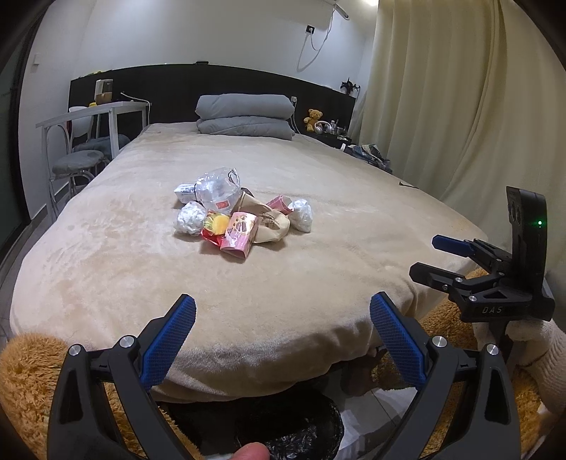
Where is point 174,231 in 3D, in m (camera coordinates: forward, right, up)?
(0.314, -0.173, 0.007)

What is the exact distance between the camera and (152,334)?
0.07 metres

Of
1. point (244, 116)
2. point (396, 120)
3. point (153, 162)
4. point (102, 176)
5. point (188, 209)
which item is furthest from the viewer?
point (396, 120)

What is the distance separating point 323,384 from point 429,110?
189.1 centimetres

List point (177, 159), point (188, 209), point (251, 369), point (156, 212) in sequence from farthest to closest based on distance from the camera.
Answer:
point (177, 159)
point (156, 212)
point (188, 209)
point (251, 369)

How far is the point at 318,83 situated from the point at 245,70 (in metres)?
0.83

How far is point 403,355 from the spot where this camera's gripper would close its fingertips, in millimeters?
79

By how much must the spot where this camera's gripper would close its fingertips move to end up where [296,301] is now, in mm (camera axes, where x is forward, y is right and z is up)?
(133, 16, -46)

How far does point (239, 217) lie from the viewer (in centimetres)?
30.8

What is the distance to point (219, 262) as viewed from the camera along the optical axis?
28.1cm

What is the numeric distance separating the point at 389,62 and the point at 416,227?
195.8 cm

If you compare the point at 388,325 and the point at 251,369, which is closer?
the point at 388,325

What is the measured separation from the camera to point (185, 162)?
1.984 feet

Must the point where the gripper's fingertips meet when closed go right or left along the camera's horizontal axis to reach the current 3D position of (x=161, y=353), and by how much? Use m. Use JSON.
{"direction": "left", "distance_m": 0.051}

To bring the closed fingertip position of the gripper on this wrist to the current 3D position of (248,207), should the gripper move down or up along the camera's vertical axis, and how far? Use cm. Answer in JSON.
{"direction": "up", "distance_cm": 7.8}

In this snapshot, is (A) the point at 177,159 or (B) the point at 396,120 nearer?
(A) the point at 177,159

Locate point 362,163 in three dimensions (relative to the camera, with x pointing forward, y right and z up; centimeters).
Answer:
(129.1, 50.5, 46.8)

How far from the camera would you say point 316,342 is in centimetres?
25.0

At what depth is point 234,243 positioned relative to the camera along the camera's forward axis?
0.28 metres

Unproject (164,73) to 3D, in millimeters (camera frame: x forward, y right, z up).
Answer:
(1280, -1031, 1403)

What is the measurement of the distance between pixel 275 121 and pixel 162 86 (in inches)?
43.79

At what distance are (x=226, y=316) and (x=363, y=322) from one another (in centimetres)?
19.1

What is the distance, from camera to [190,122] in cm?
161.2

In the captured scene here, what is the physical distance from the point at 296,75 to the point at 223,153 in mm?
1697

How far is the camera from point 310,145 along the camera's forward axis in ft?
4.62

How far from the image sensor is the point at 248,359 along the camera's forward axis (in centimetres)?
21.0

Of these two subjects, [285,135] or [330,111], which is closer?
[285,135]
